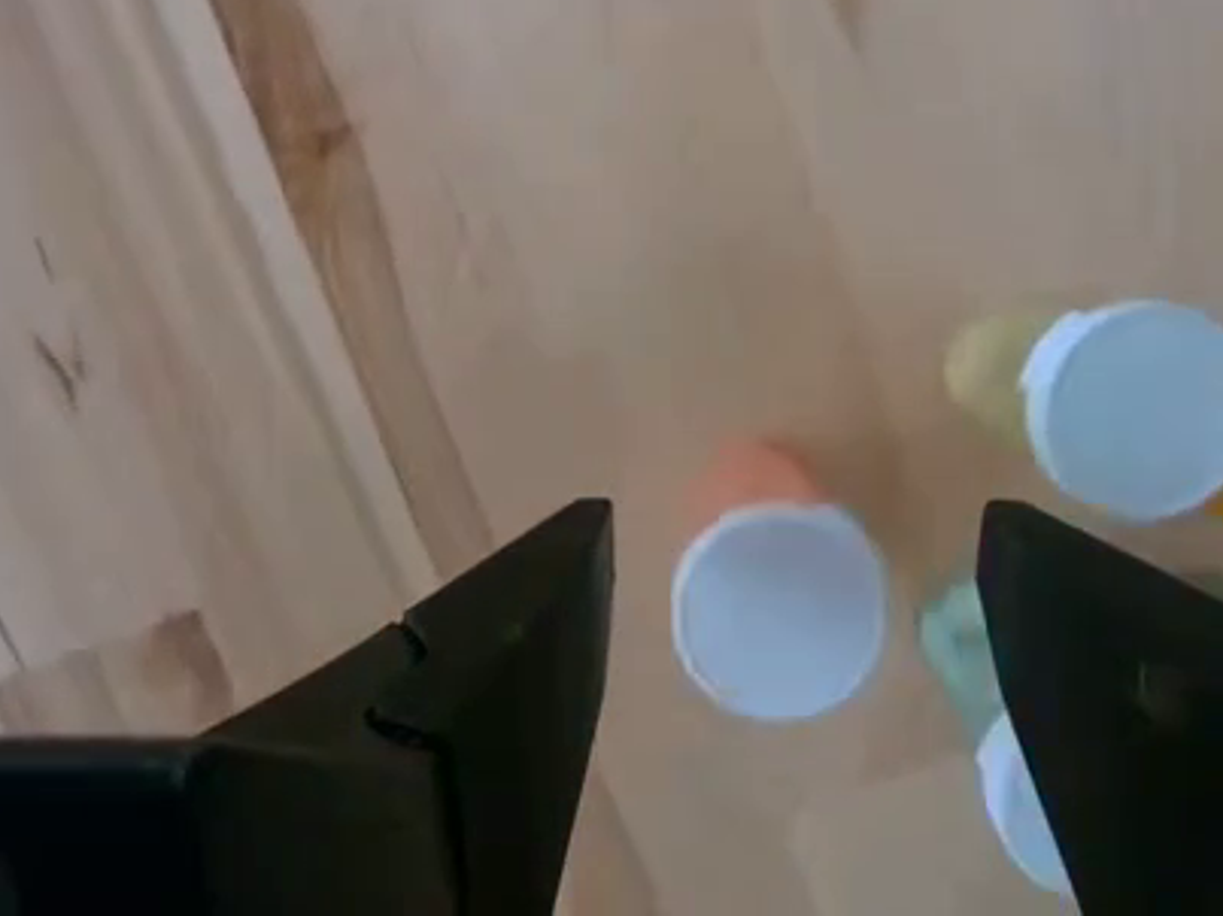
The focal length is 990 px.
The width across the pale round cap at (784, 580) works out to 2.6 centimetres.
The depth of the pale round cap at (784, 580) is 11.9 centimetres.
